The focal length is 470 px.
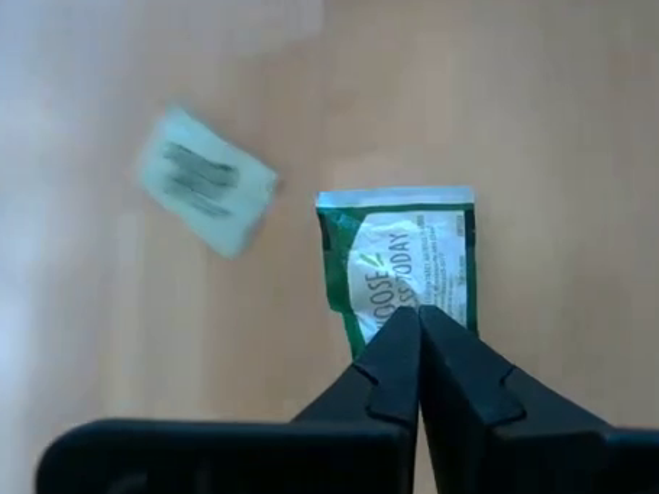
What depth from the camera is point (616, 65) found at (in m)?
0.124

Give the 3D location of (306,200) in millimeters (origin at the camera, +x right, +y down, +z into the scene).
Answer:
(-7, -16, 160)

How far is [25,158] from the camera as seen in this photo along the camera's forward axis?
0.227 metres

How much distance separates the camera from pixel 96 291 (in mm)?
195

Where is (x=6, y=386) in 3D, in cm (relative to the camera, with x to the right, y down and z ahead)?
(-13.8, 6.0, 20.8)

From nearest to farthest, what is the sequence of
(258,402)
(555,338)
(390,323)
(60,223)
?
(390,323) → (555,338) → (258,402) → (60,223)

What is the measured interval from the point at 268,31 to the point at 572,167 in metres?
0.120

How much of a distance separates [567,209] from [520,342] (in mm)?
39

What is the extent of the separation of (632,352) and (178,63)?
19.0cm

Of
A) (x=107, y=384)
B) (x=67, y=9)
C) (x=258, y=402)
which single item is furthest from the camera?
(x=67, y=9)

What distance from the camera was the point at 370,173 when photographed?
0.496 feet

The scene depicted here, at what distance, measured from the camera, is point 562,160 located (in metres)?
0.127

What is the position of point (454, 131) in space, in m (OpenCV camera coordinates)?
(0.038, -0.035, 0.141)

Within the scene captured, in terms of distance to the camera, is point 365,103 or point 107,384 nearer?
point 365,103

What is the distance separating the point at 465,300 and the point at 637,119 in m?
0.068

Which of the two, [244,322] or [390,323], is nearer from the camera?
[390,323]

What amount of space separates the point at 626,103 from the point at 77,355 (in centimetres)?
21.2

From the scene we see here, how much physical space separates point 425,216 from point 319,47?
0.278 ft

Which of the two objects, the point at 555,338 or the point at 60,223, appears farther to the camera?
the point at 60,223

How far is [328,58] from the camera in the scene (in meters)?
0.165

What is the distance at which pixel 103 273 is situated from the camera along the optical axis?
7.66 inches

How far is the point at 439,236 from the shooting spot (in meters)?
0.118

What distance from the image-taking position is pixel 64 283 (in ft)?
0.666
